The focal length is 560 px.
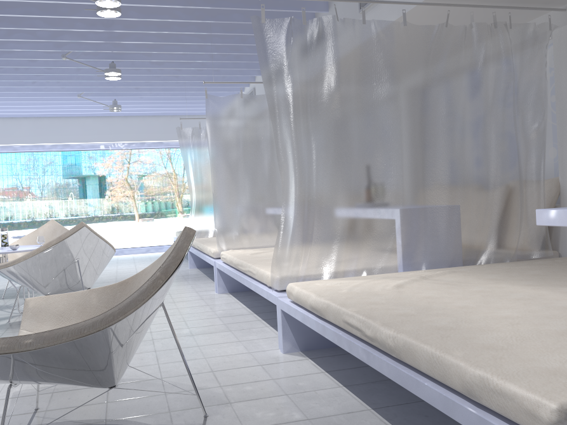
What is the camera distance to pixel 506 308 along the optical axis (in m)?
2.06

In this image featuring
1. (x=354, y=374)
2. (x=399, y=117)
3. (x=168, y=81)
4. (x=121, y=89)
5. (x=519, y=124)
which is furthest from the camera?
(x=121, y=89)

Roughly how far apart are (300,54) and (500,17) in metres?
1.59

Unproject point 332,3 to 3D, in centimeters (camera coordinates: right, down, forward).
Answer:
(42, -179, 481)

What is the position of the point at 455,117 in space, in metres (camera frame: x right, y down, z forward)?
(1.04, -0.58, 3.41)

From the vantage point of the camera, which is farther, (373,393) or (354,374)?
(354,374)

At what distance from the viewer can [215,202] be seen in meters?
5.26

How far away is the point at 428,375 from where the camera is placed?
1.68 metres

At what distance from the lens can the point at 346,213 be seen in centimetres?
322

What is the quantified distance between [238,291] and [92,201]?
7099 millimetres

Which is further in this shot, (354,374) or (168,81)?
(168,81)

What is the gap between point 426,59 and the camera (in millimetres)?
3414

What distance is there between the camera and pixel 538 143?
361 cm

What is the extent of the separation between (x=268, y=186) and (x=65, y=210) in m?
7.23

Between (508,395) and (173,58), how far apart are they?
18.6ft

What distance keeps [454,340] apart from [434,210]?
185cm

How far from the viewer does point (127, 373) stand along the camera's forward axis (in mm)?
2853

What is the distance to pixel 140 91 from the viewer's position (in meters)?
7.84

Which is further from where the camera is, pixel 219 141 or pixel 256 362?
pixel 219 141

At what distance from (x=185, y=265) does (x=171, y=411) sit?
5543mm

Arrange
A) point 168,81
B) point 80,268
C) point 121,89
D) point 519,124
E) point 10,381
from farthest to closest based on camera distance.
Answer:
point 121,89 > point 168,81 > point 80,268 > point 519,124 > point 10,381

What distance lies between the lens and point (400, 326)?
1.88 m

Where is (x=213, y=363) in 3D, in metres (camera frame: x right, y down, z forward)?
(-0.37, 0.80, 2.97)
